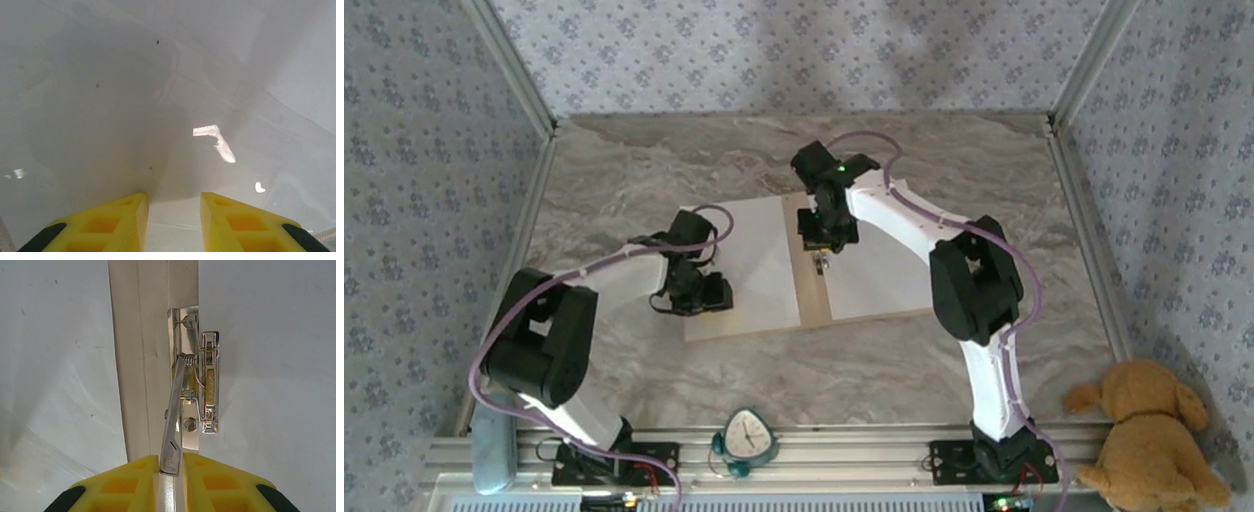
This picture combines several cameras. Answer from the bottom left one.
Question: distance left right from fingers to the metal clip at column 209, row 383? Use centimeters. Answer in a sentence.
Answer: To line the gripper up with the metal clip at column 209, row 383, it needs to move 2.7 centimeters right.

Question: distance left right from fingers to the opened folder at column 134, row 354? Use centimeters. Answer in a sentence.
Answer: To line the gripper up with the opened folder at column 134, row 354, it needs to move 2.5 centimeters left.

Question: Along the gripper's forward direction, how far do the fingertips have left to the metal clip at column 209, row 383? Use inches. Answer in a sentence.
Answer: The along-axis distance from the fingertips to the metal clip at column 209, row 383 works out to 2.3 inches.

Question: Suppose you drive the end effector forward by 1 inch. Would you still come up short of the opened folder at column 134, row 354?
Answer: yep

